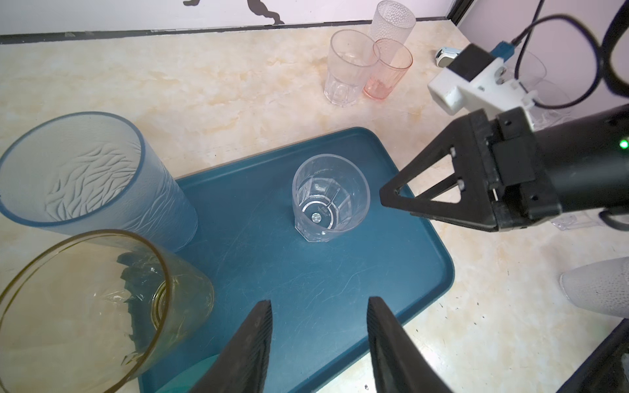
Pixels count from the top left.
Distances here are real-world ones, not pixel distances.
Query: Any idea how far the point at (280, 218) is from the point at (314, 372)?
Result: 6.6 inches
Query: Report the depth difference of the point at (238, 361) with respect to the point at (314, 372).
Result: -7.0 inches
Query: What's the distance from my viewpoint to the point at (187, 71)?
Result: 14.8 inches
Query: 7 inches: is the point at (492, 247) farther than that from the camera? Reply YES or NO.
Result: YES
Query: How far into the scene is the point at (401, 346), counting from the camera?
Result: 2.6 inches
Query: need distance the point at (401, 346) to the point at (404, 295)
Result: 10.2 inches
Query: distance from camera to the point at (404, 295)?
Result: 11.5 inches
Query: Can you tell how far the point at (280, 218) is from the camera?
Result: 11.8 inches
